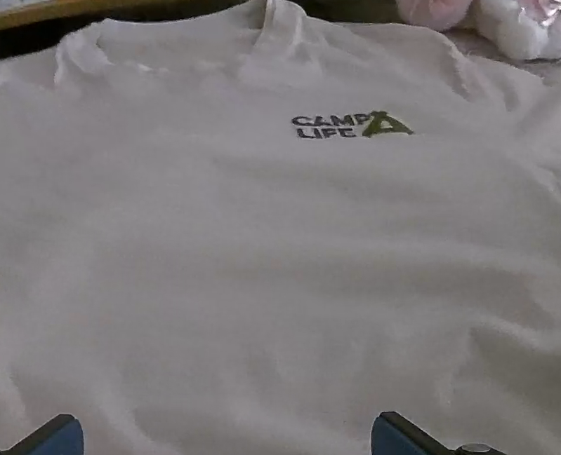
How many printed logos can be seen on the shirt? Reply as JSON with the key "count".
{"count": 1}
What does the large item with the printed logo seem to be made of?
It seems to be made of a soft, thin fabric, probably cotton.
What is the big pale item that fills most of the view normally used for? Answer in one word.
Wearing
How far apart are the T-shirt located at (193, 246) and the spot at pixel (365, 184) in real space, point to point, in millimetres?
105
